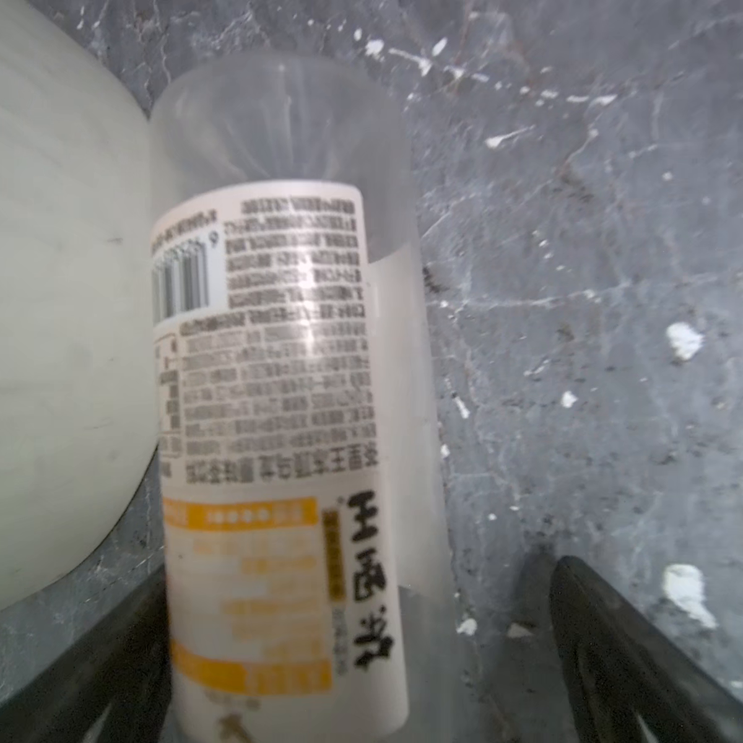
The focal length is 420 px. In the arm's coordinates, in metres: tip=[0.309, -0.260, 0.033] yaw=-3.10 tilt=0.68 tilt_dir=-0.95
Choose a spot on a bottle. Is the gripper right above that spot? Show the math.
Bottle: at (306, 543)
Spot straight below the gripper: (367, 592)
Error right in the picture ≈ 0.005 m (as if seen from straight overhead; perspective puts the point's pixel left of the landing spot)
Error up in the picture ≈ 0.021 m
Picture right, in the arm's axes = (cos(yaw), sin(yaw)) = (cos(-3.10), sin(-3.10)) = (-0.999, -0.042)
Picture up, in the arm's axes = (-sin(yaw), cos(yaw)) = (0.042, -0.999)
Move = error right × picture right + error up × picture up = 0.005 × (-0.999, -0.042) + 0.021 × (0.042, -0.999) = (-0.004, -0.021) m
New position = tip + move = (0.309, -0.260) + (-0.004, -0.021) = (0.305, -0.281) m
Distance to move = √((-0.004)² + (-0.021)²) = 0.021 m
Lined up (within 0.02 m)? 0.021 ≥ 0.02, so no
